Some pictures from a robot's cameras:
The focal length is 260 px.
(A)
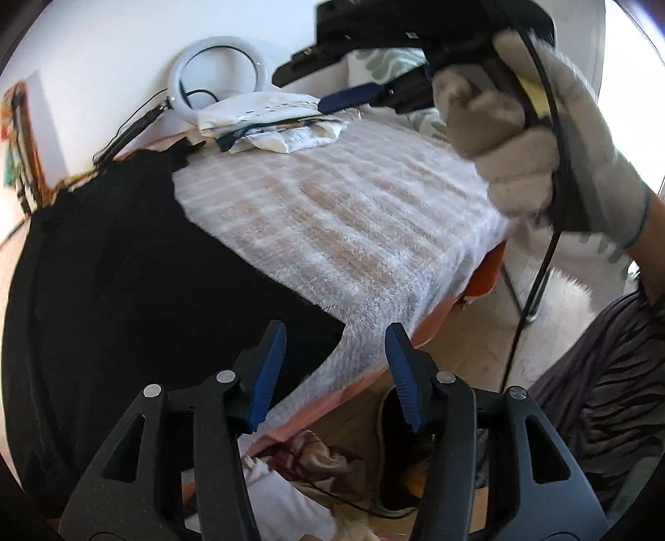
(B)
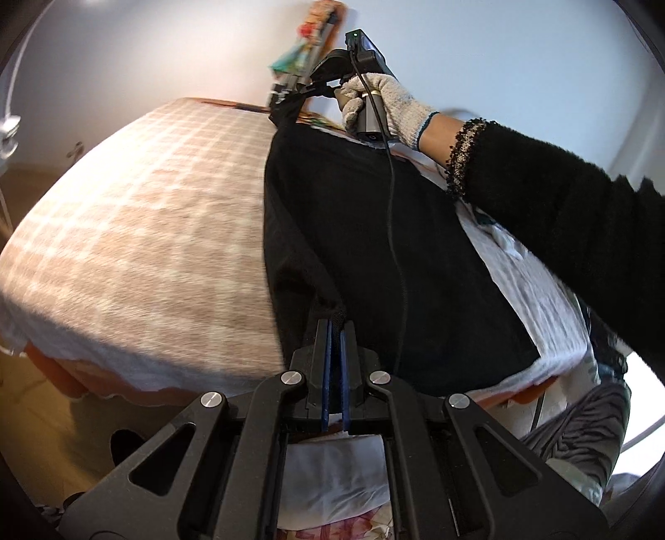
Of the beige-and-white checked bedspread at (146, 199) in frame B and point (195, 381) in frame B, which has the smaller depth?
I'd say point (195, 381) in frame B.
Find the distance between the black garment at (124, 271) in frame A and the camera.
17.0 cm or so.
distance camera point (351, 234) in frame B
Somewhere near 28.6 cm.
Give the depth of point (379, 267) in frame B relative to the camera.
I'd say 27.2 cm.
